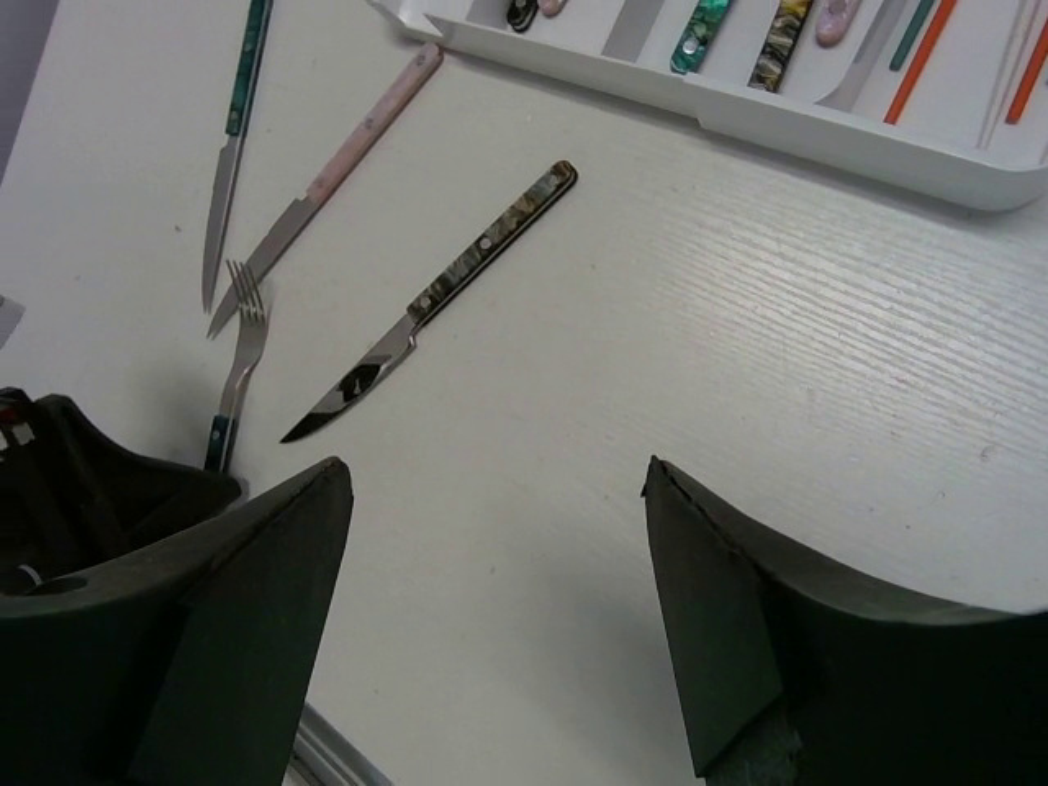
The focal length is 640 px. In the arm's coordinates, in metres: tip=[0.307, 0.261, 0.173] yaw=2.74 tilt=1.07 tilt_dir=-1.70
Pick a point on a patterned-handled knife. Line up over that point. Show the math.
Patterned-handled knife: at (442, 295)
Spot straight below the gripper: (665, 478)
Offset right in the picture ≈ -0.115 m
Offset up in the picture ≈ 0.096 m
Picture right, in the arm's axes = (cos(yaw), sin(yaw)) = (cos(2.74), sin(2.74)) = (-0.920, 0.391)
Picture up, in the arm's axes = (-sin(yaw), cos(yaw)) = (-0.391, -0.920)
Move = offset right · picture right + offset up · picture up = -0.115 · (-0.920, 0.391) + 0.096 · (-0.391, -0.920) = (0.068, -0.133) m
Target = tip + move = (0.307, 0.261) + (0.068, -0.133) = (0.375, 0.128) m
Length of the move = √(0.068² + (-0.133)²) = 0.149 m
Lined up before the move (within 0.02 m)? 0.149 ≥ 0.02, so no
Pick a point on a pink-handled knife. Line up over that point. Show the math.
Pink-handled knife: at (336, 164)
Spot straight below the gripper: (665, 478)
Offset right in the picture ≈ -0.191 m
Offset up in the picture ≈ 0.185 m
Picture right, in the arm's axes = (cos(yaw), sin(yaw)) = (cos(2.74), sin(2.74)) = (-0.920, 0.391)
Picture up, in the arm's axes = (-sin(yaw), cos(yaw)) = (-0.391, -0.920)
Move = offset right · picture right + offset up · picture up = -0.191 · (-0.920, 0.391) + 0.185 · (-0.391, -0.920) = (0.103, -0.245) m
Target = tip + move = (0.307, 0.261) + (0.103, -0.245) = (0.410, 0.016) m
Length of the move = √(0.103² + (-0.245)²) = 0.266 m
Lined up before the move (within 0.02 m)? 0.266 ≥ 0.02, so no
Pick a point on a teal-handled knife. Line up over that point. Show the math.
Teal-handled knife: at (238, 131)
Spot straight below the gripper: (665, 478)
Offset right in the picture ≈ -0.279 m
Offset up in the picture ≈ 0.226 m
Picture right, in the arm's axes = (cos(yaw), sin(yaw)) = (cos(2.74), sin(2.74)) = (-0.920, 0.391)
Picture up, in the arm's axes = (-sin(yaw), cos(yaw)) = (-0.391, -0.920)
Move = offset right · picture right + offset up · picture up = -0.279 · (-0.920, 0.391) + 0.226 · (-0.391, -0.920) = (0.168, -0.317) m
Target = tip + move = (0.307, 0.261) + (0.168, -0.317) = (0.475, -0.056) m
Length of the move = √(0.168² + (-0.317)²) = 0.359 m
Lined up before the move (within 0.02 m)? 0.359 ≥ 0.02, so no
